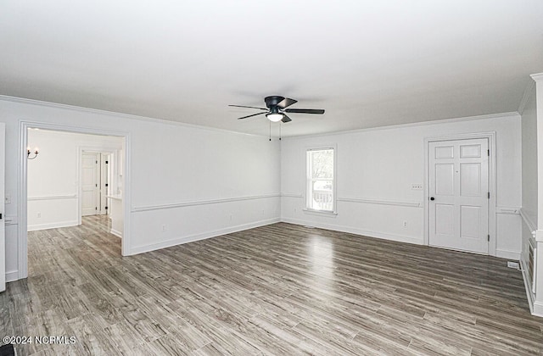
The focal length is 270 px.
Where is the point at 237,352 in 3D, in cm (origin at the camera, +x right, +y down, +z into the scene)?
(-28, 141, 221)

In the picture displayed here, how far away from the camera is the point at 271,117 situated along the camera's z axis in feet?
11.7

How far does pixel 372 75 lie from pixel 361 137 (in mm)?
3664

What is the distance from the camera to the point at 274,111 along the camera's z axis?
353 centimetres

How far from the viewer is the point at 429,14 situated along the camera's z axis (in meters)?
1.74

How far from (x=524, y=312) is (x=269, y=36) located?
12.1ft

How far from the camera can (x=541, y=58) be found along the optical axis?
93.9 inches

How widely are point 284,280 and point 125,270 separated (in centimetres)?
236

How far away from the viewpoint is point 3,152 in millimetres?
3234

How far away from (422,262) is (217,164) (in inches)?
175

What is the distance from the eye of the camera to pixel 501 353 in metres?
2.17

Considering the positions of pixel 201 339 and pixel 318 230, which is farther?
pixel 318 230

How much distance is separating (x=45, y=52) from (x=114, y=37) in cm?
76

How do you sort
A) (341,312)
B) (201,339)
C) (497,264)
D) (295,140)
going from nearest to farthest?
(201,339) → (341,312) → (497,264) → (295,140)

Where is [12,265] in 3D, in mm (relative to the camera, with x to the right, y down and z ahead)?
(-3468, 1175, 3639)

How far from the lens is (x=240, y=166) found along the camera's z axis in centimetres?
680

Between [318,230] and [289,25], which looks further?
[318,230]

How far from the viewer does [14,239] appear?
145 inches

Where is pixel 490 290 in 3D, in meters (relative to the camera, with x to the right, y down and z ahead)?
(2.71, 1.39, 3.36)

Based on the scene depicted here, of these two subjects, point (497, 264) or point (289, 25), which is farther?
point (497, 264)

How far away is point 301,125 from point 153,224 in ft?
11.5

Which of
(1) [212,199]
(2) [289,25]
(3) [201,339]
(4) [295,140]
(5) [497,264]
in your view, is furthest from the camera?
(4) [295,140]

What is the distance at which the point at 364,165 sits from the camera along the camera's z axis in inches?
248
